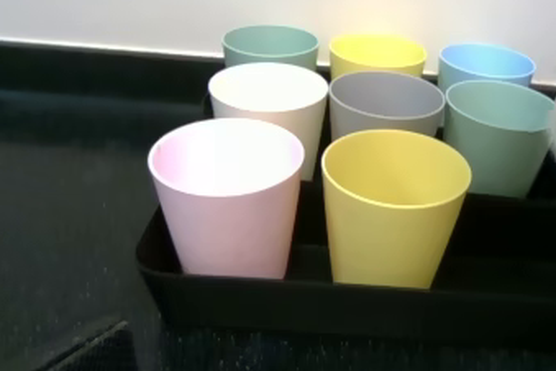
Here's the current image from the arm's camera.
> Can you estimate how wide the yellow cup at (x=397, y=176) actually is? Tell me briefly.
To fit around the yellow cup at (x=397, y=176), the fingers should spread 2.4 in.
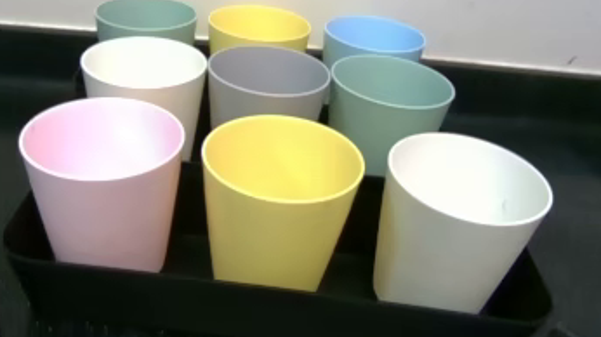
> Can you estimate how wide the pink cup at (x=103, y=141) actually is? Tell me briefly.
To fit around the pink cup at (x=103, y=141), the fingers should spread 2.6 in.
